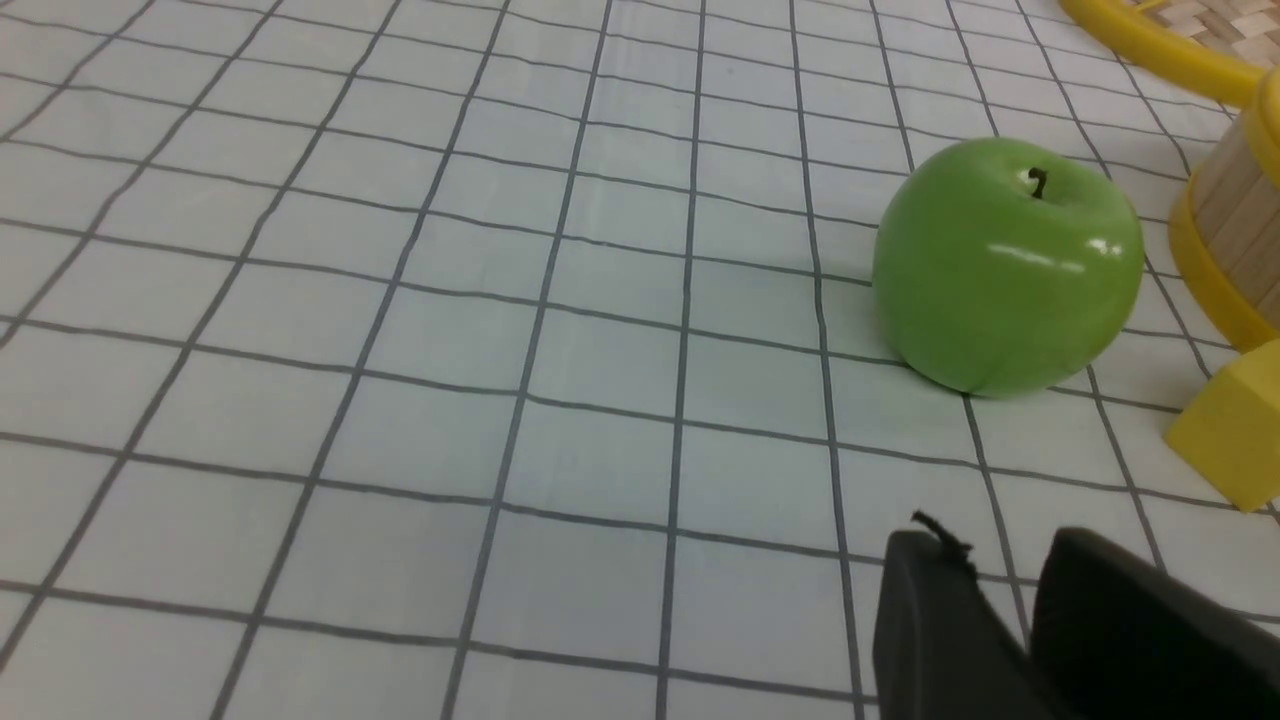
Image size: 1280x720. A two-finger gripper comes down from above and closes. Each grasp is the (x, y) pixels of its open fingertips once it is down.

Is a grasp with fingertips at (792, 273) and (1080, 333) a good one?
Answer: No

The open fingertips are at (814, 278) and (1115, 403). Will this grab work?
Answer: No

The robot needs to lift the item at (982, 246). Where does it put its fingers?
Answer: [[867, 212], [1137, 334]]

